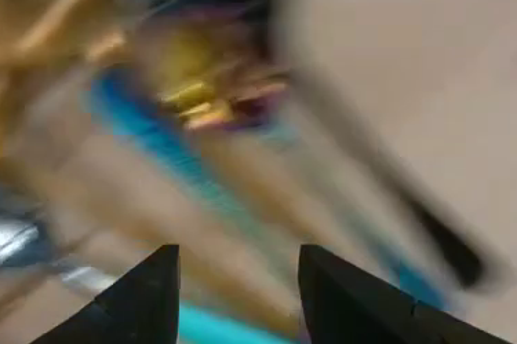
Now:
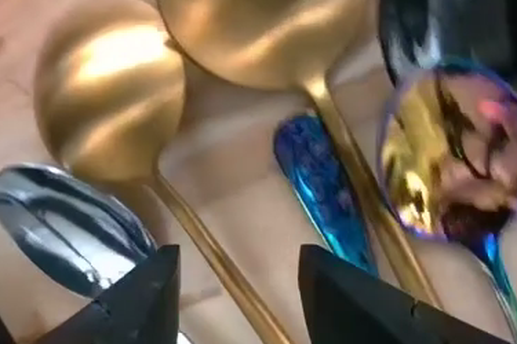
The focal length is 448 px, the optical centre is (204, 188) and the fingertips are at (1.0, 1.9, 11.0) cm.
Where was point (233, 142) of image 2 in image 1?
[58, 110]
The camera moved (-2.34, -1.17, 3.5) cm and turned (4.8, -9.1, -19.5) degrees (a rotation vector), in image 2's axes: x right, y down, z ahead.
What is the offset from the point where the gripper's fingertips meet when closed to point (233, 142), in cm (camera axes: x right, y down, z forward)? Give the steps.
Same point in image 1: (58, 110)
Lens distortion: small
Corrected for the turn = (58, 110) rotated by (-4.8, 9.1, 19.5) degrees = (160, 119)
Disparity in x = 160 - 233 = -73 px
Pixels from centre = 160 - 204 = -44 px
Depth = (focal length · move right - pixels from centre · move ahead) / disparity = (448 · (-2.34) - (-44) · 3.5) / (-73) = (-1048.32 - (-154)) / (-73) = -894.32 / (-73) = 12.3 cm
Right of the camera = (x - centre x) · depth / focal length = (233 - 204) · 12.3 / 448 = 0.8 cm
Down from the camera = (y - centre y) · depth / focal length = (142 - 188) · 12.3 / 448 = -1.3 cm
Offset = (right, down, depth) - fingertips = (0.8, -1.3, 12.3) - (1.0, 1.9, 11.0) = (-0.2, -3.2, 1.3) cm
Between the fingers? no
